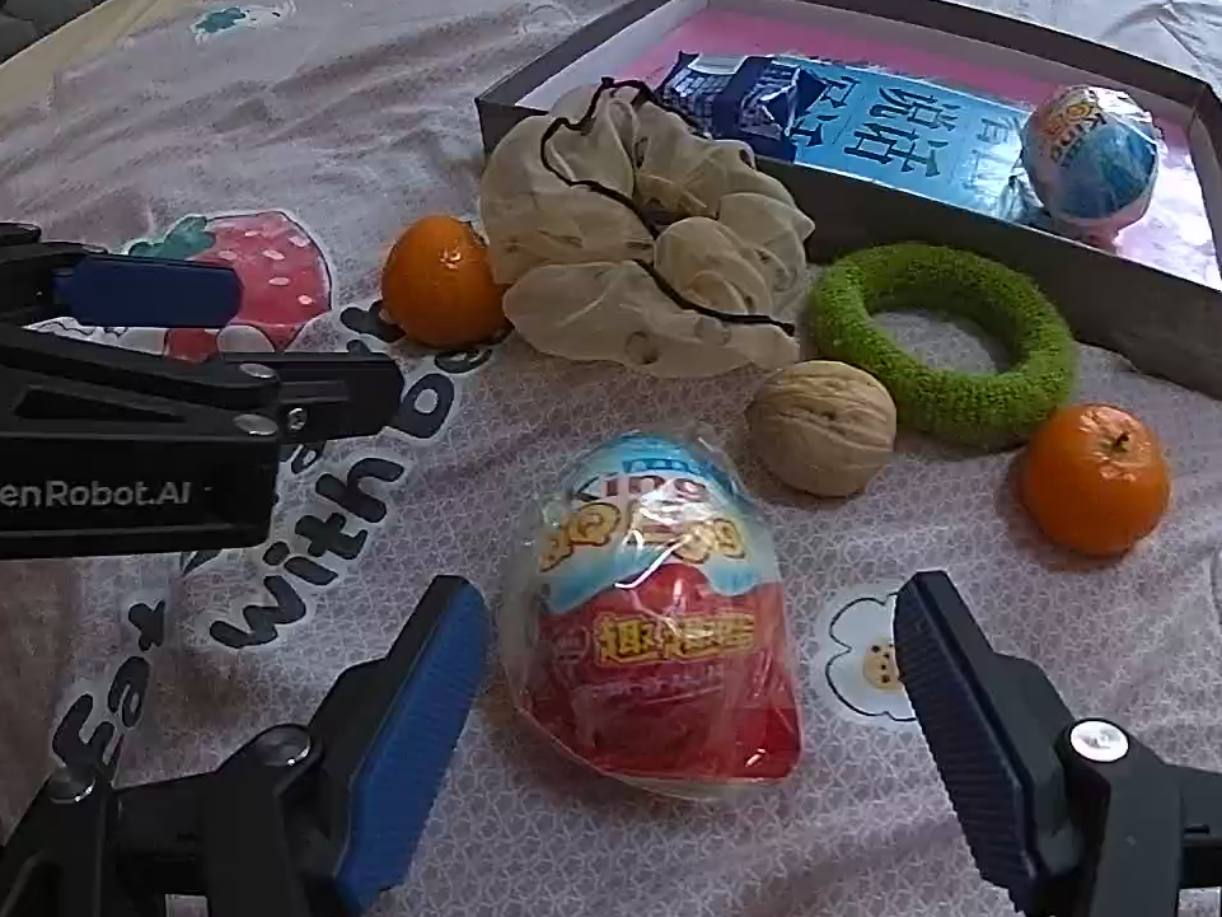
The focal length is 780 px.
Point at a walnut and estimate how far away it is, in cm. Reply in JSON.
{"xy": [823, 430], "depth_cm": 17.4}
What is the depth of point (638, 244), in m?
0.199
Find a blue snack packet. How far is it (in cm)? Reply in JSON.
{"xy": [740, 92], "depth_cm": 29.0}
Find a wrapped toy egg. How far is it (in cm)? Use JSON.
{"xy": [1091, 158], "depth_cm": 23.6}
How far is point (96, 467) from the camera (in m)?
0.080
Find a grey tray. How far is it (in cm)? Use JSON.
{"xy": [1188, 330], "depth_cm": 21.3}
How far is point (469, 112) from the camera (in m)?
0.329
